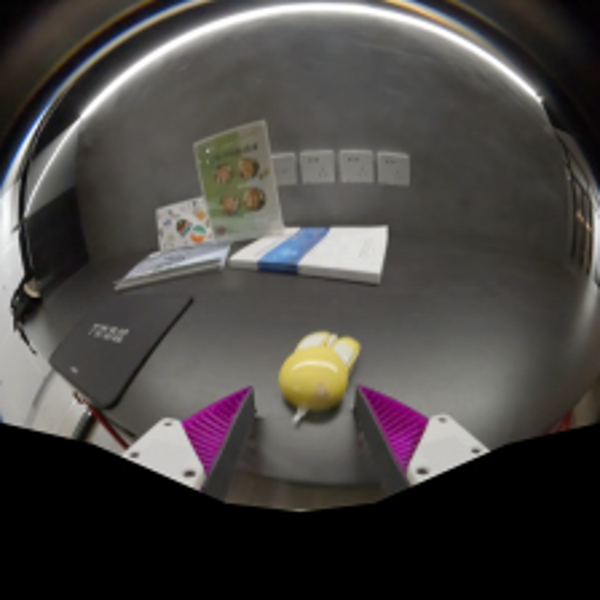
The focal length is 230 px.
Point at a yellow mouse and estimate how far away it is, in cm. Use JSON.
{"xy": [317, 373], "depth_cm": 17.8}
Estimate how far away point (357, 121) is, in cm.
47.0
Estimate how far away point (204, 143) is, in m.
0.483
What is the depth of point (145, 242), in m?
0.746
